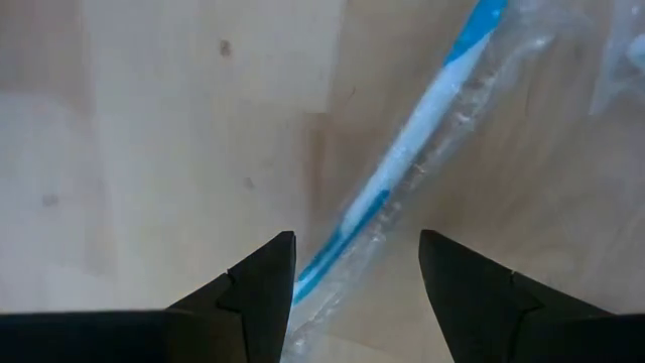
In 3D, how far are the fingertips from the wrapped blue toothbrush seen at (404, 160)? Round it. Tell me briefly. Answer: approx 3 cm
